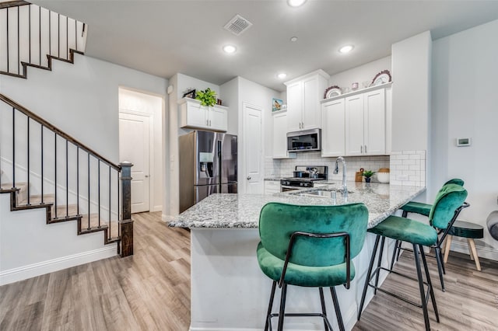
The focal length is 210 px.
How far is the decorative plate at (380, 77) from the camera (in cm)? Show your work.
Edges: (370, 83), (391, 79)
Actual size ≈ 32.3 cm
Size in pixels = √((391 − 370)² + (83 − 79)²) = 21 px
Depth = focal length × actual size / size in pixels = 210 × 32.3 / 21 = 323.0 cm
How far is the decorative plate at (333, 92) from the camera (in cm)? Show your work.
Edges: (323, 95), (341, 89)
Actual size ≈ 34.1 cm
Size in pixels = √((341 − 323)² + (95 − 89)²) = 19 px
Depth = focal length × actual size / size in pixels = 210 × 34.1 / 19 = 376.9 cm
